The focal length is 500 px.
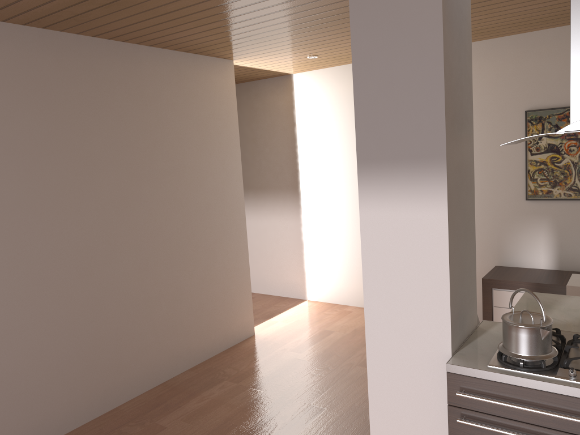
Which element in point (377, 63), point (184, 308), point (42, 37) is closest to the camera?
point (377, 63)

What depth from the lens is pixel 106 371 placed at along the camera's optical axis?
3.69 m

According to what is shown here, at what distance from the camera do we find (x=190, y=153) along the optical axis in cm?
432

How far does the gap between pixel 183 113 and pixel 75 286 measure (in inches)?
65.7

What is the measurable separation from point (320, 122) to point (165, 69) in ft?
6.92

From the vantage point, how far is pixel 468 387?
201cm

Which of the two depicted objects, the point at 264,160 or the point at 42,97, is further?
the point at 264,160

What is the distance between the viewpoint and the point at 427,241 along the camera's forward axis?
210 centimetres

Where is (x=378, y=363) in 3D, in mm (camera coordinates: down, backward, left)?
(674, -2321, -410)

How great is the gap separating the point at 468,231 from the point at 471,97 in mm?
610

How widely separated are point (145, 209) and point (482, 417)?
285 centimetres

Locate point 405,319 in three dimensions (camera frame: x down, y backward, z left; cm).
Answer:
(45, -221, -51)

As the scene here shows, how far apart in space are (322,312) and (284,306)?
537mm

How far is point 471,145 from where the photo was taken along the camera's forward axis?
230cm

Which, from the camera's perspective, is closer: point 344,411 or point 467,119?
point 467,119

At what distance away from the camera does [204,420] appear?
3485mm

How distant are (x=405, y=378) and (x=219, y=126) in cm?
306

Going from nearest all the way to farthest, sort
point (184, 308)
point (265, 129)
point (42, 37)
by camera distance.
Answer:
point (42, 37) → point (184, 308) → point (265, 129)

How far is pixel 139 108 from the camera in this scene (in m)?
3.88

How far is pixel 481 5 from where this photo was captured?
3413mm

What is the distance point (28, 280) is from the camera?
10.5ft

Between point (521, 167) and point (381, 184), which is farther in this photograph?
point (521, 167)

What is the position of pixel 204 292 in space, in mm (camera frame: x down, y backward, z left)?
(671, -4491, 767)
